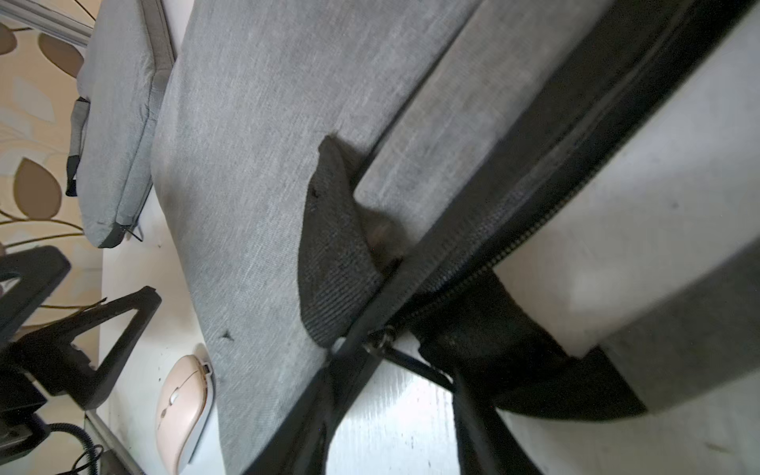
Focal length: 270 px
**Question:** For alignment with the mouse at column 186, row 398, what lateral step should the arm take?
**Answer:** left: 17.6 centimeters

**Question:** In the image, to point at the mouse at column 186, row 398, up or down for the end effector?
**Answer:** down

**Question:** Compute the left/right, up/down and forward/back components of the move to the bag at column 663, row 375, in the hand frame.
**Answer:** right: 7.5 centimeters, up: 2.5 centimeters, back: 1.4 centimeters

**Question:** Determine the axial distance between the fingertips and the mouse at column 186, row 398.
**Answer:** around 8.8 centimeters

